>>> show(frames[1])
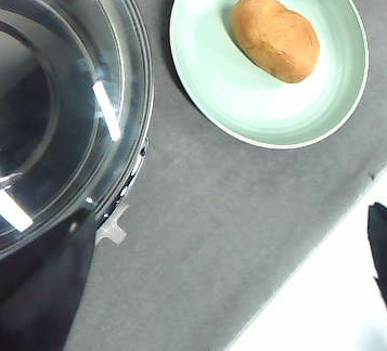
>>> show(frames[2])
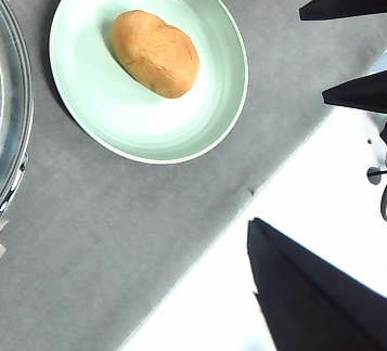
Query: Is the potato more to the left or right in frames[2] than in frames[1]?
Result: left
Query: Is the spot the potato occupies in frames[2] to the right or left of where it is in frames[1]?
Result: left
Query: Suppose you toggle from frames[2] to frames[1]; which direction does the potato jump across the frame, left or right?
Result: right
